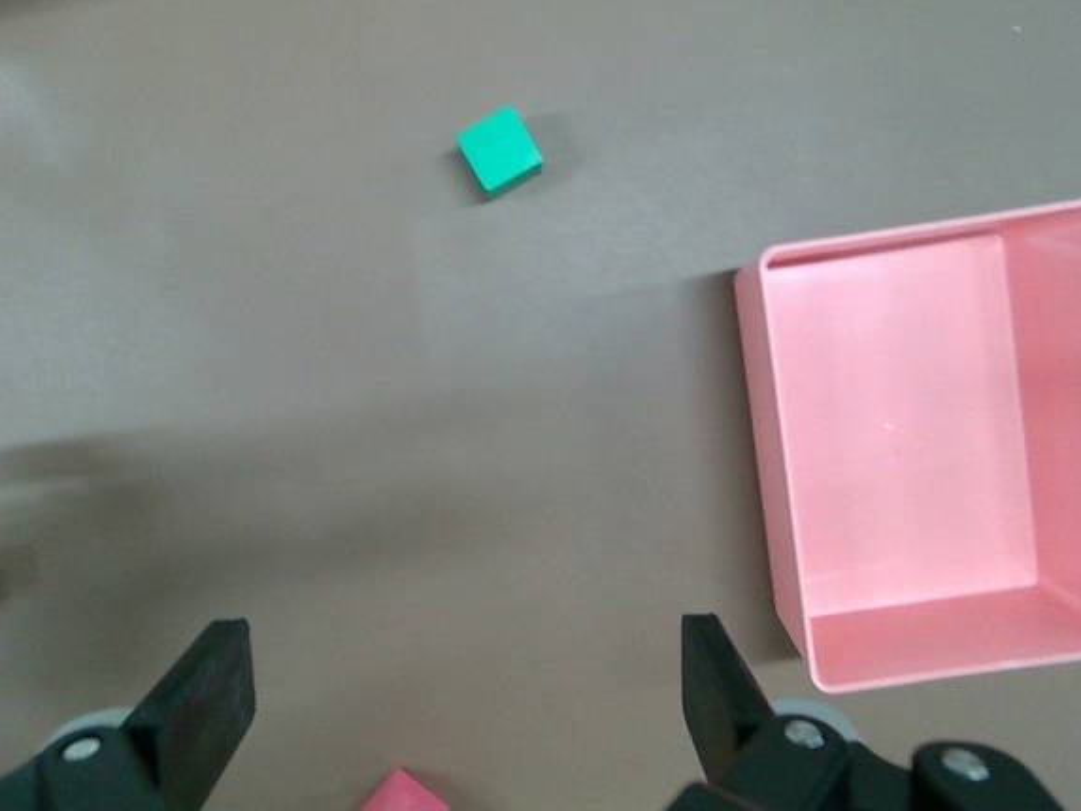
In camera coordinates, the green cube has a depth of 21.7in.
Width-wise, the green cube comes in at 2.1in.
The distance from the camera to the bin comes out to 23.9in.
